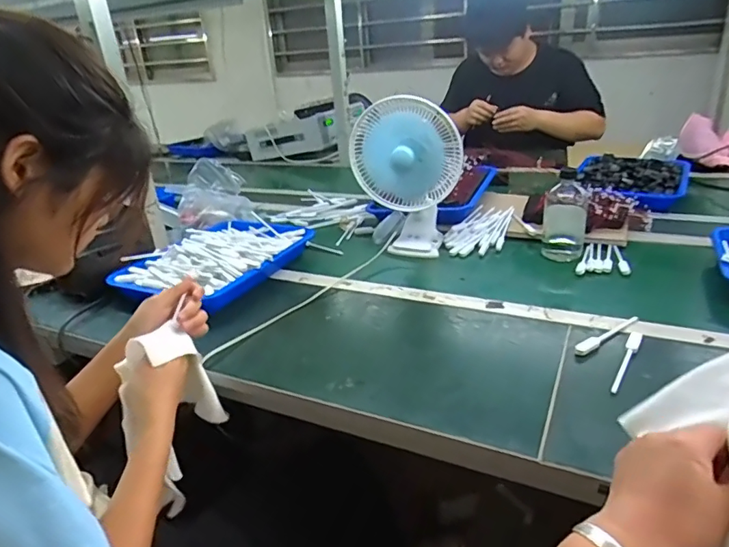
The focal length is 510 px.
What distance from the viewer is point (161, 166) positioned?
2.412m

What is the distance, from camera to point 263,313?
89.4cm

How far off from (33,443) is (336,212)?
1.035 meters

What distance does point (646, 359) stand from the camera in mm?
671

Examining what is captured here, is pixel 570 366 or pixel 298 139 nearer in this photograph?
pixel 570 366

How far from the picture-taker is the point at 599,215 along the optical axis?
1081mm

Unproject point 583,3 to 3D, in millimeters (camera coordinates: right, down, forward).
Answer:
(1015, -1252, 2342)

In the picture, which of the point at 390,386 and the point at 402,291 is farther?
the point at 402,291

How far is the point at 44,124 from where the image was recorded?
433 mm

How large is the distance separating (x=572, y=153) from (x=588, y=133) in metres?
0.101

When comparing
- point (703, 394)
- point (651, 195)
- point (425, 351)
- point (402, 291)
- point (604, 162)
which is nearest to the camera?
point (703, 394)

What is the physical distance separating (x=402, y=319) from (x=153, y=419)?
16.01 inches

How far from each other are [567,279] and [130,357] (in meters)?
0.723

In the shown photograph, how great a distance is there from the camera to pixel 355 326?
818 millimetres

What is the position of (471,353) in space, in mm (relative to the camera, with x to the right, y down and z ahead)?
(154, 115, 726)

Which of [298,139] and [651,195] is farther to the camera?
[298,139]

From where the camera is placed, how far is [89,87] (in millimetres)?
461

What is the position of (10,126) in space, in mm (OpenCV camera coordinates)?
(-290, -121, 415)

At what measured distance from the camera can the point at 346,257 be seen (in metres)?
1.116

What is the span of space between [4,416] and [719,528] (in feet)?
1.627

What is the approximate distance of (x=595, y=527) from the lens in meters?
0.351

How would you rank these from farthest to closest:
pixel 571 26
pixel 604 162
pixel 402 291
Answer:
pixel 571 26 → pixel 604 162 → pixel 402 291

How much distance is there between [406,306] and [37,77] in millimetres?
608
